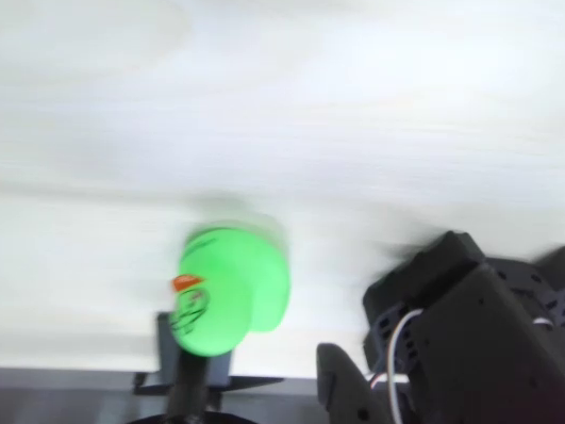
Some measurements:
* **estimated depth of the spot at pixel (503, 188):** 21.9 cm
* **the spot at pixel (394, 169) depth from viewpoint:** 20.9 cm
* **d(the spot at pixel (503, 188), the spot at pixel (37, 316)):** 29.4 cm
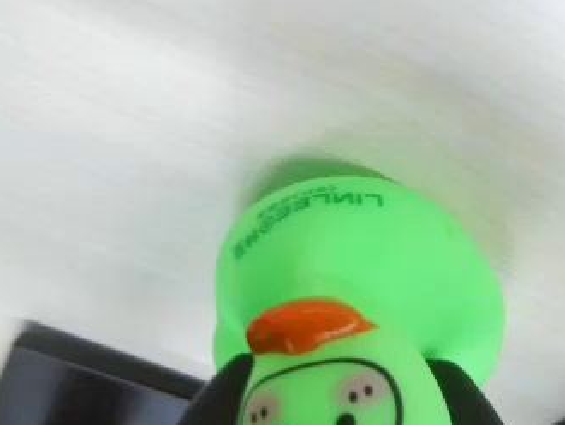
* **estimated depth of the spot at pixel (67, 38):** 12.8 cm
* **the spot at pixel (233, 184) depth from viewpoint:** 14.2 cm
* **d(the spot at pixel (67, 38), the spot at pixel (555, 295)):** 13.1 cm
